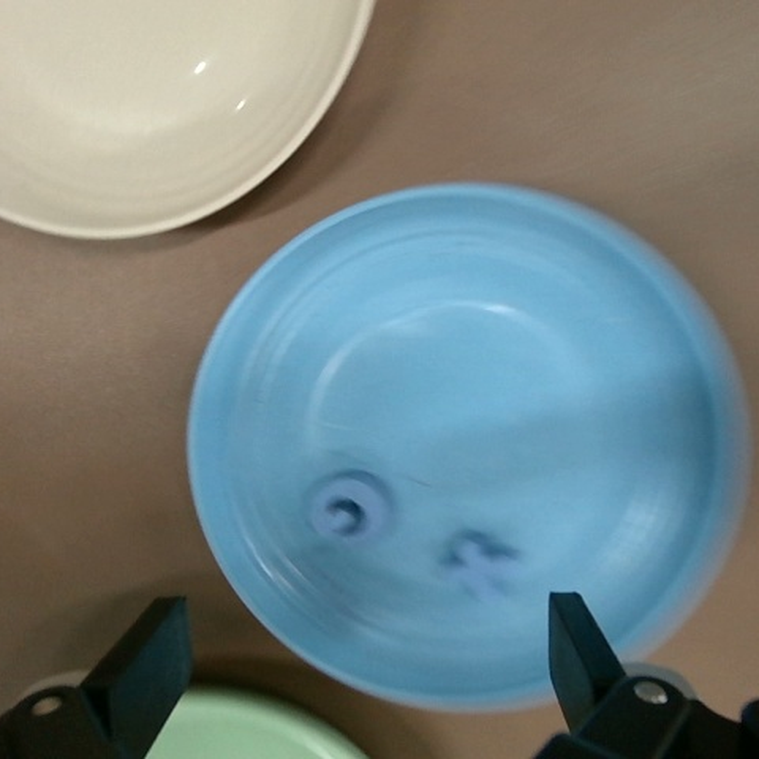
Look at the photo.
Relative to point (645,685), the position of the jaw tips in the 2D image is higher.
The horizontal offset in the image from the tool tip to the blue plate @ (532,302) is 6 cm to the right.
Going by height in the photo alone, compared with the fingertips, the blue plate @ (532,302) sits higher.
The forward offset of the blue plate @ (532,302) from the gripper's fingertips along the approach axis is 7 cm.
